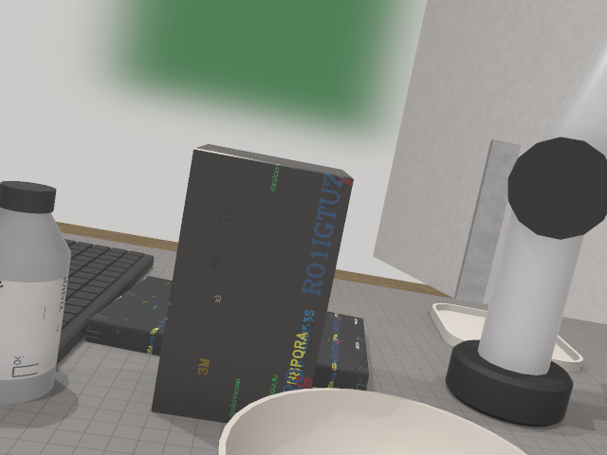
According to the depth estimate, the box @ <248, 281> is 37.8 centimeters from the camera.
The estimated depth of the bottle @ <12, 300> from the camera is 35.8 centimeters.
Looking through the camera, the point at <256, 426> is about 31.7 centimeters away.
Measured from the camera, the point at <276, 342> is 38.5 centimeters away.
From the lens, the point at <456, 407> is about 48.3 centimeters away.
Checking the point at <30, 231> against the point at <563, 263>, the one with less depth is the point at <30, 231>.
